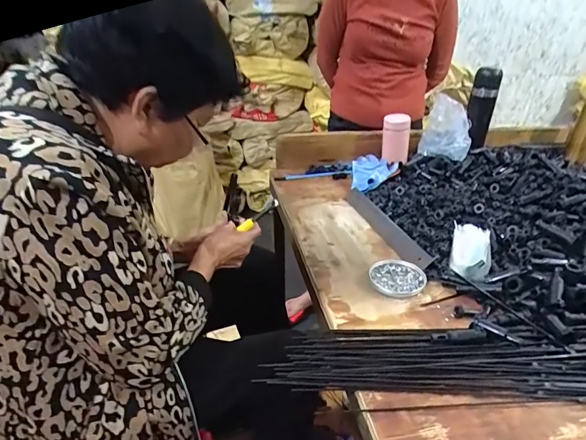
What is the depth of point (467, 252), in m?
0.705
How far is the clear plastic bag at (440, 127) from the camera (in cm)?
107.4
